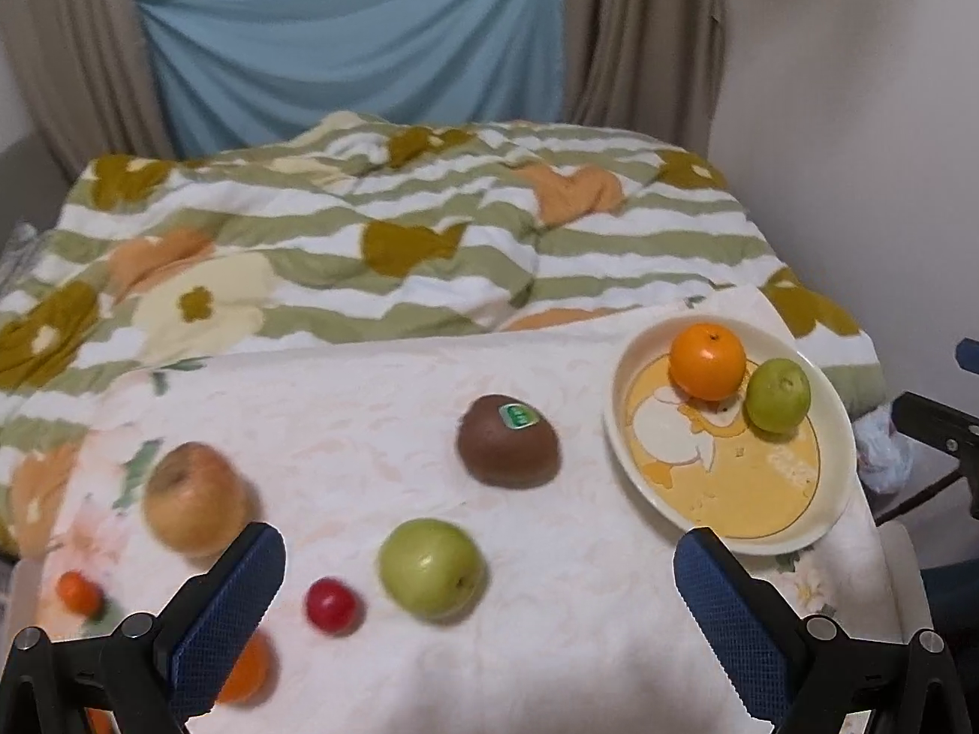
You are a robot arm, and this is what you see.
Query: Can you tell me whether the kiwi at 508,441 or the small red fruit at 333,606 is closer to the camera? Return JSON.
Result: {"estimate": "small red fruit"}
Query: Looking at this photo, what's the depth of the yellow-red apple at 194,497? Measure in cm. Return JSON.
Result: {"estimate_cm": 22.3}
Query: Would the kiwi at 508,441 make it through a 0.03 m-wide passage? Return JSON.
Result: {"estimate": false}
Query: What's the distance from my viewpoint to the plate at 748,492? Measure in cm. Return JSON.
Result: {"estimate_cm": 27.1}
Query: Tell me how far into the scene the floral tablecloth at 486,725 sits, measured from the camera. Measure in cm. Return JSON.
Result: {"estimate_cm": 20.0}
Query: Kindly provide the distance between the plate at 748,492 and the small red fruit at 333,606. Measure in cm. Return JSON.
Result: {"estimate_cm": 26.9}
